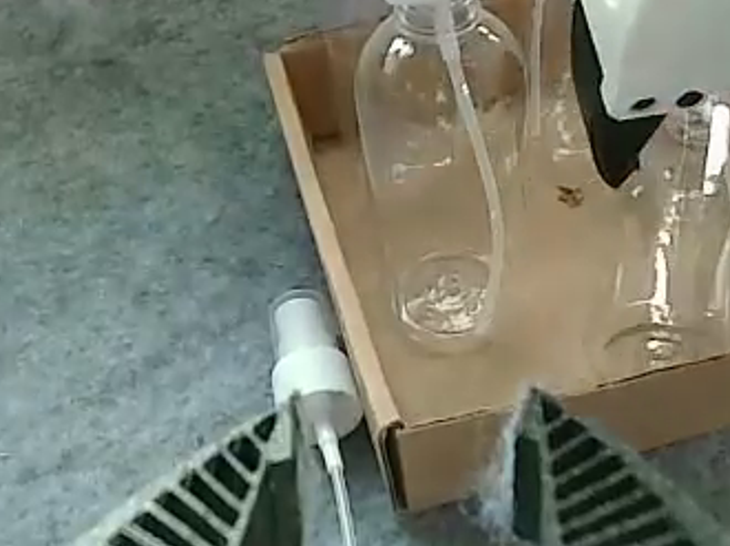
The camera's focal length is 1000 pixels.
Input: Find the distance between the capped bottle seen at x=434, y=162 and the camera.
A. 6 in
B. 9 in
C. 4 in
D. 14 in
Output: B.
Input: Tell me how far into the scene the cardboard box seen at x=642, y=405 sits, measured from the camera.
A. 9 in
B. 17 in
C. 56 in
D. 31 in
Output: A.
Input: Distance from camera to the spot at x=392, y=290: does it exceed 16 in?
A. No
B. Yes
Output: A.
Input: From this vantage point, how far off is the spot at x=186, y=352?
A. 1 in
B. 12 in
C. 6 in
D. 3 in
Output: B.
